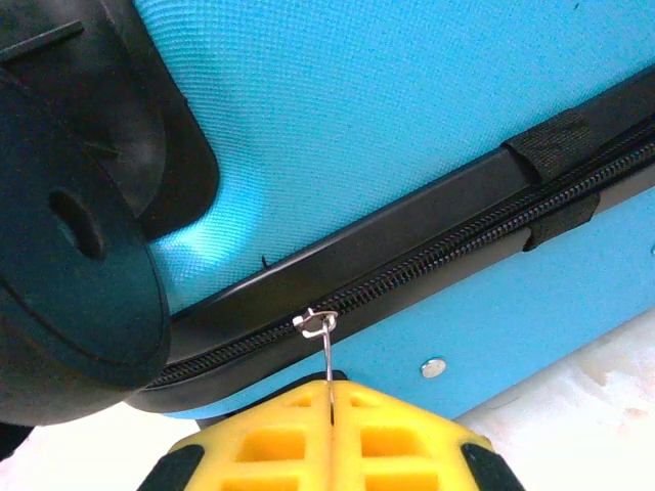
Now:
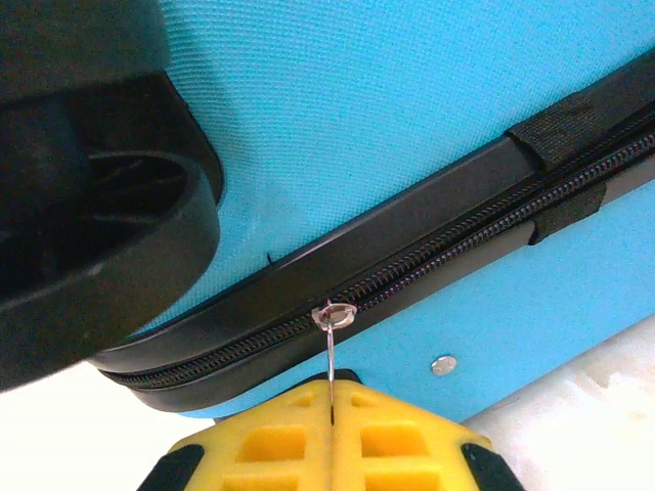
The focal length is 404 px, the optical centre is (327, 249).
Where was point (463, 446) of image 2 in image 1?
on the gripper
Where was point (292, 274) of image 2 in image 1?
moved
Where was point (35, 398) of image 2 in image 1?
out of view
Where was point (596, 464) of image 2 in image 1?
[597, 462]
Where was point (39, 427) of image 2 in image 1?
out of view
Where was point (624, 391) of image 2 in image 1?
[622, 389]
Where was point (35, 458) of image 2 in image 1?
out of view
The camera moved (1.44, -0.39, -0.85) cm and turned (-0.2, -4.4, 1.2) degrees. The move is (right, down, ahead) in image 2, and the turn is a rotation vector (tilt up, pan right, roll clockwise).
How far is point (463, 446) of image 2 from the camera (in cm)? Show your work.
Same point in image 1: it moves with the camera, so can't triangulate
Depth ≈ 6.3 cm
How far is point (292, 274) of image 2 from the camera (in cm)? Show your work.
Same point in image 1: it moved, so can't triangulate
Depth ≈ 10.5 cm
